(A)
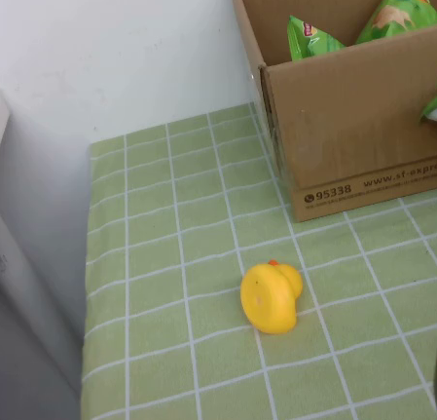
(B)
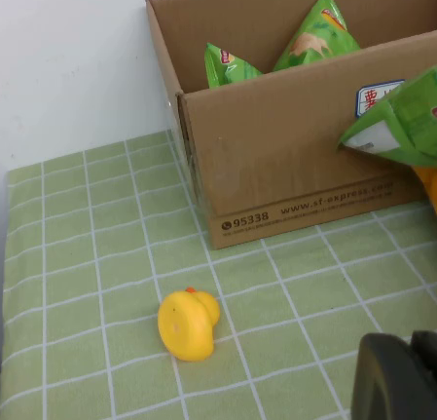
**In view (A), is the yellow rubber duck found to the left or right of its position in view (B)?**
right

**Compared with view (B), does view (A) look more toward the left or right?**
left

